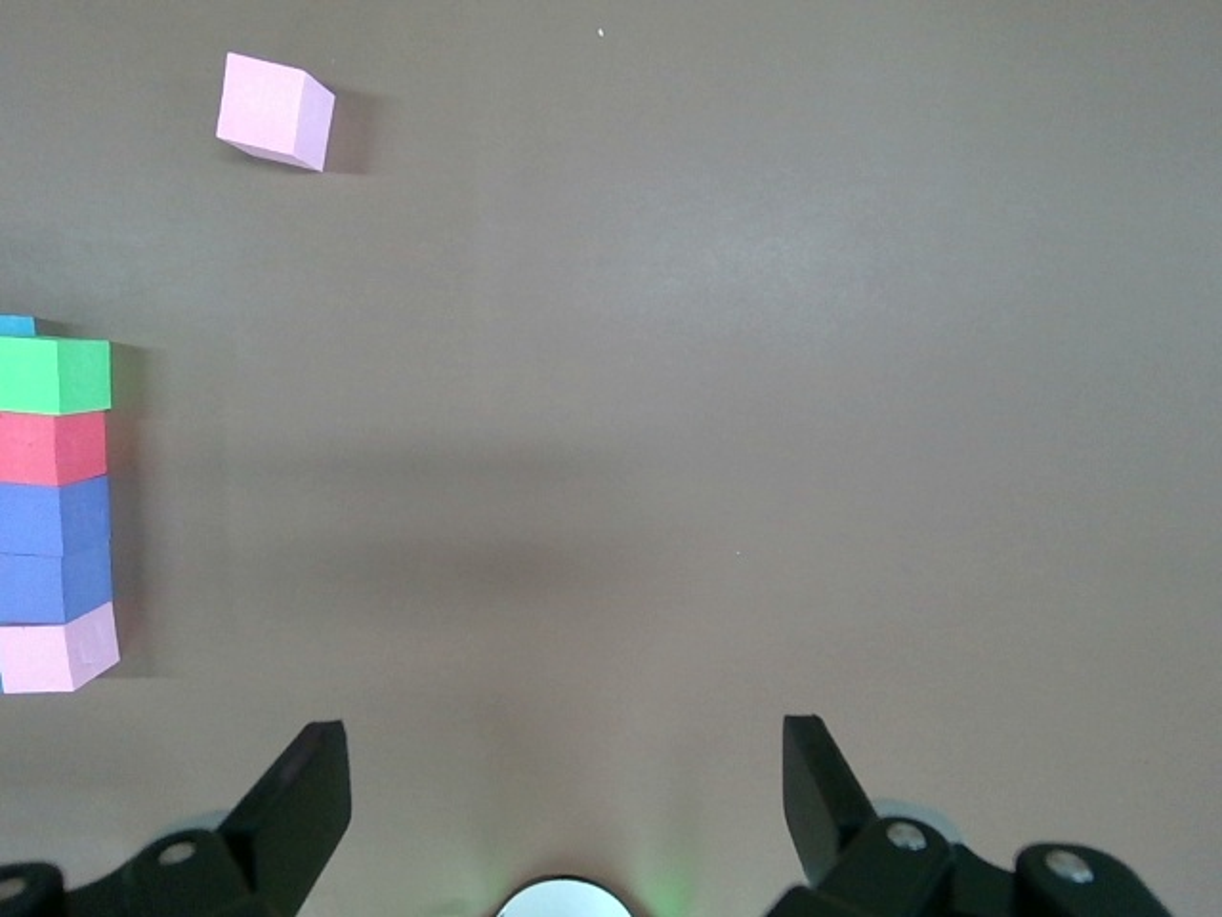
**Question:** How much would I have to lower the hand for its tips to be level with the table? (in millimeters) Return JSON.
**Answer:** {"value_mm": 495}

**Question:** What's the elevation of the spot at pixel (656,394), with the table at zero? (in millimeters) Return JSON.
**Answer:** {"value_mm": 0}

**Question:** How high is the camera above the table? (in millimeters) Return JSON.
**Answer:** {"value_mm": 646}

